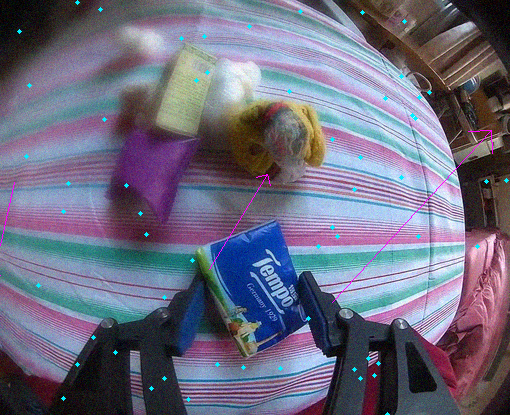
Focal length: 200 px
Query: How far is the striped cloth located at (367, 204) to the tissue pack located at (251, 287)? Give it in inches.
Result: 5.7 inches
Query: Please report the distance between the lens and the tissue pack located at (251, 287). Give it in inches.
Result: 4.1 inches
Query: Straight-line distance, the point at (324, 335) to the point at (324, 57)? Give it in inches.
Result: 12.4 inches
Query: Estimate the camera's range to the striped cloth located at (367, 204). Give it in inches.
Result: 6.8 inches
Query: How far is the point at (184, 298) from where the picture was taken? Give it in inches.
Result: 3.3 inches
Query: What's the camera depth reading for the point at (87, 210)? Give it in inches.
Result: 4.7 inches
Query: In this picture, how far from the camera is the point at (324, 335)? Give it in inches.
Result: 2.6 inches
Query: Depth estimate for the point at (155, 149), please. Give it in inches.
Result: 4.0 inches
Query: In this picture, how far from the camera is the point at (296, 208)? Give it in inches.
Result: 6.1 inches
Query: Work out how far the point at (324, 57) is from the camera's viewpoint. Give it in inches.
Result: 7.6 inches
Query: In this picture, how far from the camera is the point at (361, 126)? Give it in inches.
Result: 7.4 inches
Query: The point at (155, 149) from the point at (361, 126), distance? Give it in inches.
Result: 8.6 inches
